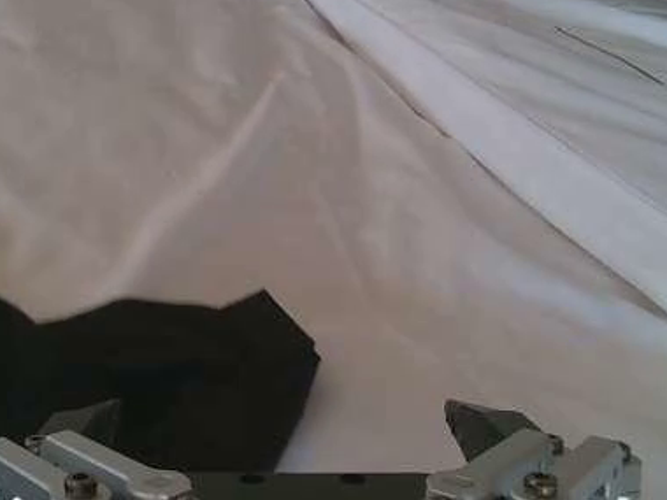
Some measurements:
1. Who is nearer to the camera, the spot at pixel (583, 367) or the spot at pixel (14, 325)?
The spot at pixel (14, 325).
2. I'm trying to figure out if the spot at pixel (588, 88) or the spot at pixel (79, 127) is closer to the camera. Which?
The spot at pixel (79, 127).
3. Under 30 centimetres from the camera, the spot at pixel (573, 99)?
No.
4. depth from camera for the spot at pixel (411, 395)
Write numbers in words.
Thirty centimetres.
5. what is distance between the spot at pixel (583, 367) and the spot at pixel (14, 325)
Write numbers in words.
Twenty-eight centimetres.
6. What is the distance between the camera and the spot at pixel (613, 153)? Write numbers in words.
Fifty centimetres.
